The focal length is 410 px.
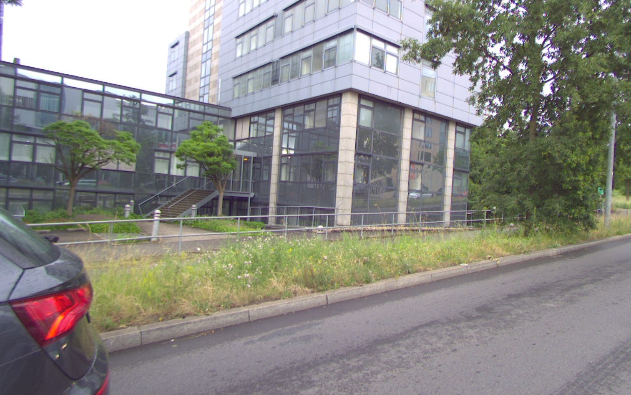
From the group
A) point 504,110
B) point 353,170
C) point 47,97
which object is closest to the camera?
point 504,110

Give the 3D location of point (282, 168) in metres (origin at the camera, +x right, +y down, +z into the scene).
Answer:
(-2.33, -2.01, 29.87)

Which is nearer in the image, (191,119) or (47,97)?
(47,97)

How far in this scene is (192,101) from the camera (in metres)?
33.2

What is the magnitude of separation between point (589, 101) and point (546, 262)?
6634 millimetres

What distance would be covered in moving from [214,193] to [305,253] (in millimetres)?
23303

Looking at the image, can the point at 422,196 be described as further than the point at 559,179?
Yes

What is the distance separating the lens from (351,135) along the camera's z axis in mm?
24069

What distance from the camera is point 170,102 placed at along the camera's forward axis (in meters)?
32.2

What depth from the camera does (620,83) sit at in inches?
428

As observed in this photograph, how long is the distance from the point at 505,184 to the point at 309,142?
1495 cm

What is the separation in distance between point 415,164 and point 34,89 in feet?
84.4

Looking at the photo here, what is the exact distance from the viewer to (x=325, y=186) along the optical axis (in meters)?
25.6

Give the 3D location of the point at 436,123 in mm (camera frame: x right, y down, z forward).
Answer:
(8595, -5055, 29153)

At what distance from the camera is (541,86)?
12675 millimetres

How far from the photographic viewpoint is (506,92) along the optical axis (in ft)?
41.4

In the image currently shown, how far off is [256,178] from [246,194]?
147 cm

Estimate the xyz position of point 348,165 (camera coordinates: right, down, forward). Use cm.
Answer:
(193, -176, 2403)

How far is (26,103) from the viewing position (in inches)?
1057

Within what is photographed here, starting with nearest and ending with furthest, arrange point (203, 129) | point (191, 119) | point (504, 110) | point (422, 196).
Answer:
point (504, 110) → point (203, 129) → point (422, 196) → point (191, 119)

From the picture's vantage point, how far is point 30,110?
1059 inches

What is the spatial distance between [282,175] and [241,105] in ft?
25.9

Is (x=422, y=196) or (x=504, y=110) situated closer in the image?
(x=504, y=110)
